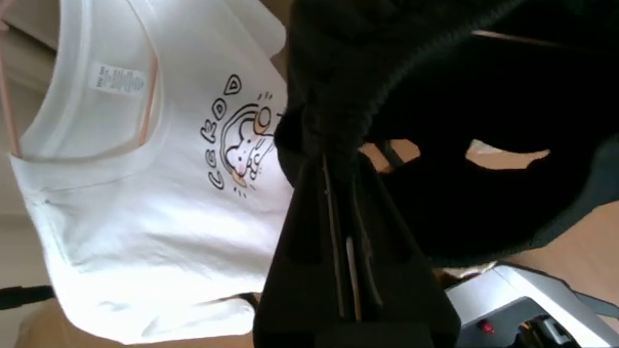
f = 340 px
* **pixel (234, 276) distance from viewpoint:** 0.448 m
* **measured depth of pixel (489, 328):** 0.853 m
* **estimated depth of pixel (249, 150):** 0.620 m
